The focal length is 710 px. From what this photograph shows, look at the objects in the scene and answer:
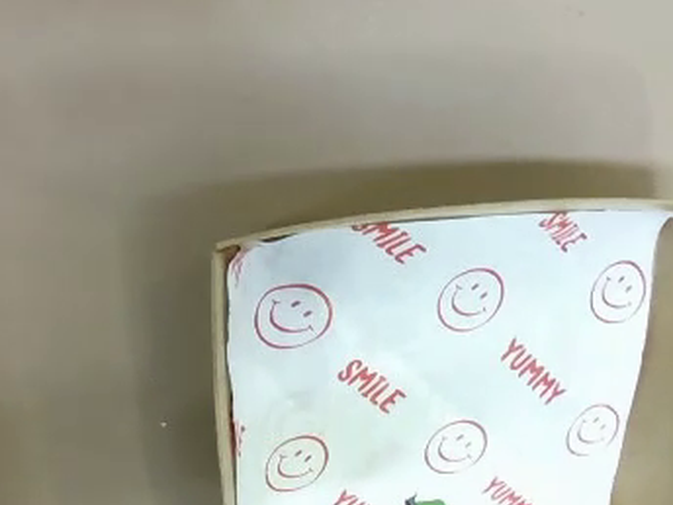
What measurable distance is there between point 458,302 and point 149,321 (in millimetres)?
75

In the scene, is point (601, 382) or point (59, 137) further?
point (601, 382)

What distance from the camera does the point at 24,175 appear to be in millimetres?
149

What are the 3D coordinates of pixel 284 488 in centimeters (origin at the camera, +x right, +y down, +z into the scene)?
(-1.3, 6.2, 18.1)

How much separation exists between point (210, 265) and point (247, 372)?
0.088ft

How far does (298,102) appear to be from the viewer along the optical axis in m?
0.16

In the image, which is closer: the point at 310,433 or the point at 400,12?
the point at 400,12

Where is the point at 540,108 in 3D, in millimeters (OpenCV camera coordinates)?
(51, -36, 170)

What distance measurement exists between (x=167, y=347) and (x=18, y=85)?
0.07 m

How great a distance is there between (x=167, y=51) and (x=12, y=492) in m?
0.12

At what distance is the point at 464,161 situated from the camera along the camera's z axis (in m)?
0.17

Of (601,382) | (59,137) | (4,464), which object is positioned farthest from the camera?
(601,382)

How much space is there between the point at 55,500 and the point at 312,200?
0.11 metres

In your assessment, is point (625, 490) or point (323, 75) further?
point (625, 490)

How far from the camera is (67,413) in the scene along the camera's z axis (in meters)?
0.17

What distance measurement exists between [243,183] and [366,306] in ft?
0.13

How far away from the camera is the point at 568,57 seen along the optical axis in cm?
16.7

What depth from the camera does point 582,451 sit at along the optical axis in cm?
20.0

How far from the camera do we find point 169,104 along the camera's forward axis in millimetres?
151

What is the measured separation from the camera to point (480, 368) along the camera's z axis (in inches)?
7.16

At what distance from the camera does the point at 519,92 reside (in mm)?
168

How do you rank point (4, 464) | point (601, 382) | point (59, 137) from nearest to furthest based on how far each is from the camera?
1. point (59, 137)
2. point (4, 464)
3. point (601, 382)

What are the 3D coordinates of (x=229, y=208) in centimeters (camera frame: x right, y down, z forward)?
(-2.4, -1.0, 16.2)
